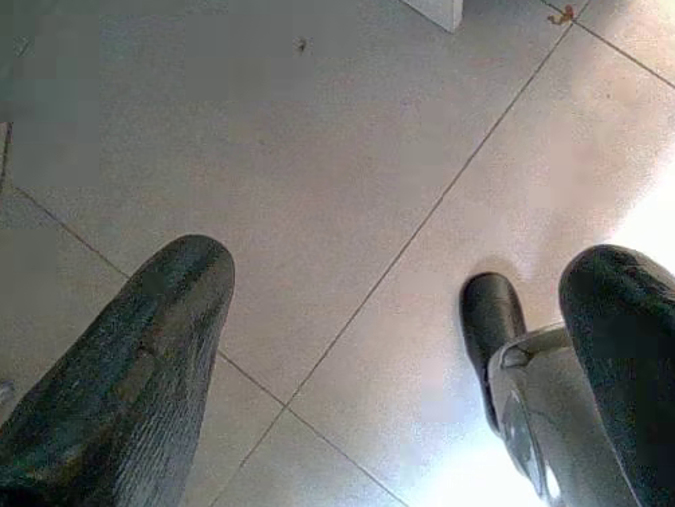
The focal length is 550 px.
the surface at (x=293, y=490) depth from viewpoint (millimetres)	665
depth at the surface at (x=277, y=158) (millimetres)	646
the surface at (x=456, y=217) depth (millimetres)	612
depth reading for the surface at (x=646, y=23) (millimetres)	569
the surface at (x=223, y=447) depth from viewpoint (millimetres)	682
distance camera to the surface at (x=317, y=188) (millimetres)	642
